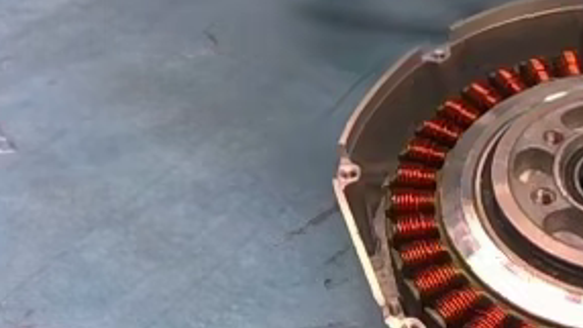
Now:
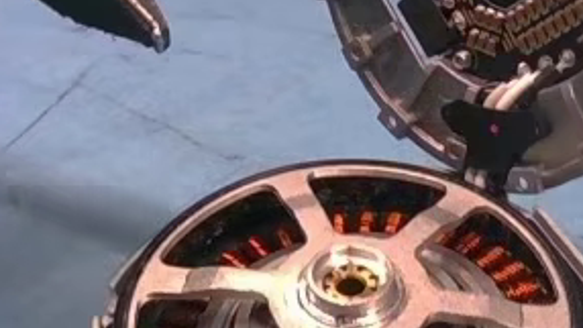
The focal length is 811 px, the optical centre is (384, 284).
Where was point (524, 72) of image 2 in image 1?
out of view
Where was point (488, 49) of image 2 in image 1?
out of view
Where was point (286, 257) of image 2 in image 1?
[531, 103]
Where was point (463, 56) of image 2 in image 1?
out of view
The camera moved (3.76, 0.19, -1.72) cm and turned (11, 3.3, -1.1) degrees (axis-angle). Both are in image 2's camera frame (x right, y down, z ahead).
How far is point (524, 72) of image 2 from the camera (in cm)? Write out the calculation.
In image 1: out of view, so can't triangulate
Depth ≈ 16.3 cm
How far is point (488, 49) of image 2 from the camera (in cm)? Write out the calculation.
In image 1: out of view, so can't triangulate
Depth ≈ 16.5 cm
